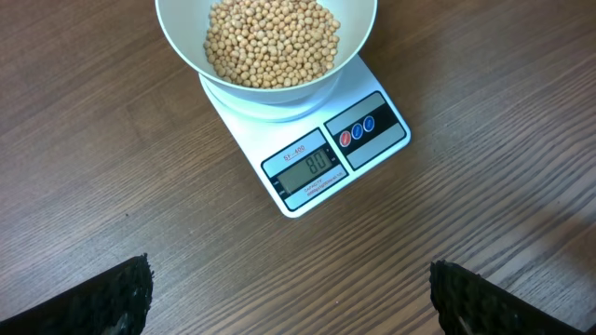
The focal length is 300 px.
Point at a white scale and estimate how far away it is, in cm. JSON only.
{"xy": [342, 131], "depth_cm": 29.5}
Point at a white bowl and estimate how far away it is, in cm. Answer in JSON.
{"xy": [182, 14], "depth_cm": 24.3}
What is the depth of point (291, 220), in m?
0.299
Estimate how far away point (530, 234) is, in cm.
30.9
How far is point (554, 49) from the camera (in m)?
0.347
